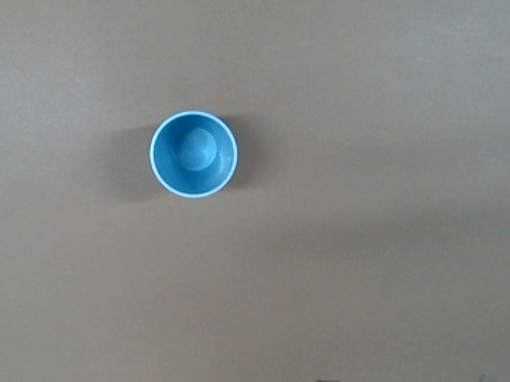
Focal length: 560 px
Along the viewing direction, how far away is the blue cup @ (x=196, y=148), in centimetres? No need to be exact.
The blue cup @ (x=196, y=148) sits about 59 centimetres away.
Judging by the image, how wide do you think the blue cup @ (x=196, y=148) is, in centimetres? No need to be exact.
Just about 9 centimetres.
